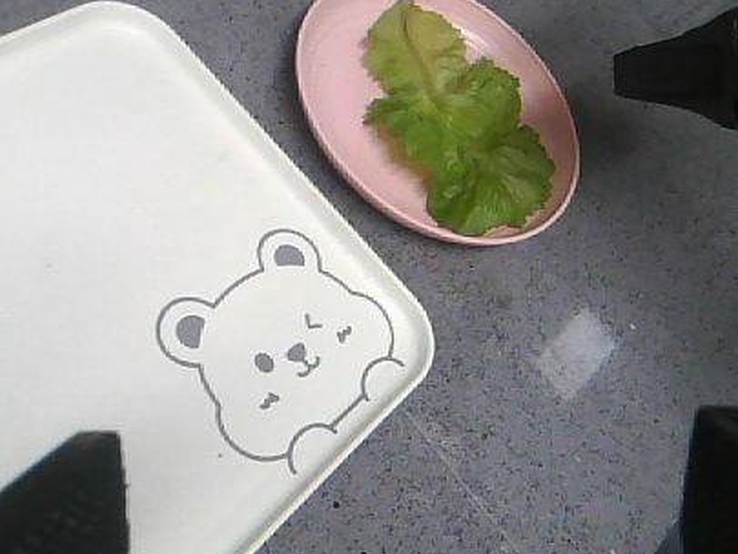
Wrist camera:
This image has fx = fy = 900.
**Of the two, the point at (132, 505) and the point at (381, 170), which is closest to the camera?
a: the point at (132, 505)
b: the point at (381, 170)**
a: the point at (132, 505)

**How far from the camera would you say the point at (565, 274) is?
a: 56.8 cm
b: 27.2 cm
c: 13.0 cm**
a: 56.8 cm

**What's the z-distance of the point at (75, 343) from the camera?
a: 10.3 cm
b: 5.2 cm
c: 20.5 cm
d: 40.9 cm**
d: 40.9 cm

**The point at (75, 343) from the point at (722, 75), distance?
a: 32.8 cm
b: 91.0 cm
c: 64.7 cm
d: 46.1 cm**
a: 32.8 cm

